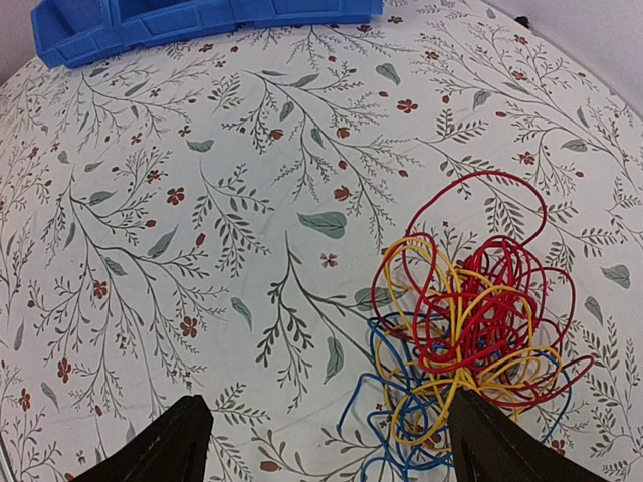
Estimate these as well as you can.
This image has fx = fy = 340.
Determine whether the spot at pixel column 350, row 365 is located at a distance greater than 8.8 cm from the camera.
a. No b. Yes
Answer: b.
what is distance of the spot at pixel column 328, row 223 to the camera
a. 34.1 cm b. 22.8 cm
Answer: b.
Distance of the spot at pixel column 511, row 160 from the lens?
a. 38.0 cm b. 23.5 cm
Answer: b.
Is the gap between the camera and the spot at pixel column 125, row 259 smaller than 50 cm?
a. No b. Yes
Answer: b.
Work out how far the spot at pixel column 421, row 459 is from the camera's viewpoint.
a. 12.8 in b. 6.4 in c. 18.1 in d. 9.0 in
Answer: b.
